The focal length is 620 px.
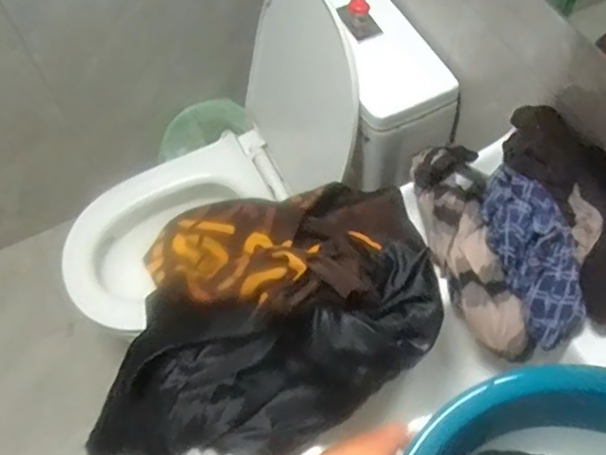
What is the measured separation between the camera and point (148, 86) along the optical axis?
1.462m

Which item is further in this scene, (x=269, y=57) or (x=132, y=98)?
(x=132, y=98)

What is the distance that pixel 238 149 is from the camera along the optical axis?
4.155 feet

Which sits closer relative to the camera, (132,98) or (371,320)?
(371,320)

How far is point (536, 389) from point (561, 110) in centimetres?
32.9

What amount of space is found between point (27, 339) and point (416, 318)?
4.169ft

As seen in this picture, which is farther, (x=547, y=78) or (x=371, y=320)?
(x=547, y=78)

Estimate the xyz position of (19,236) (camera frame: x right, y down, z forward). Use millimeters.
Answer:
(-758, 24, 1661)

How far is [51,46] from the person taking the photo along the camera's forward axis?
4.210 ft

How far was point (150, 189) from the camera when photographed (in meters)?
1.268

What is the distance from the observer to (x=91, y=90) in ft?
4.638

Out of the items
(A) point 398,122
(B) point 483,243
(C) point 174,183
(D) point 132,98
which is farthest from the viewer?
(D) point 132,98

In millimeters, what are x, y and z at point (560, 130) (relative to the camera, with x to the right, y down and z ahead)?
(292, -110, 694)

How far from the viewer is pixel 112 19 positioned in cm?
128.7

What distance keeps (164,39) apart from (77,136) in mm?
342

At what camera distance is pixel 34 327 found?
1.567 m

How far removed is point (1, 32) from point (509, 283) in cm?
108.1

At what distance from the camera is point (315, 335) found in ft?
1.907

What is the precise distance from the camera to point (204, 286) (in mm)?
617

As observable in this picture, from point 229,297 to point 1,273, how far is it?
127.3 centimetres

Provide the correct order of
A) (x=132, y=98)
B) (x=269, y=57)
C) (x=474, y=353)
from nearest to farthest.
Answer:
(x=474, y=353) < (x=269, y=57) < (x=132, y=98)

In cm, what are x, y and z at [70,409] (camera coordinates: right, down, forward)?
(-55.1, 43.1, 146.9)

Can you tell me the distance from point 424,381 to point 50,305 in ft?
3.739
